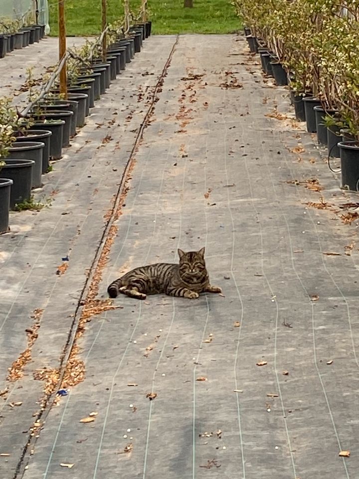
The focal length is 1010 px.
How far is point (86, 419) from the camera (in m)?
4.99
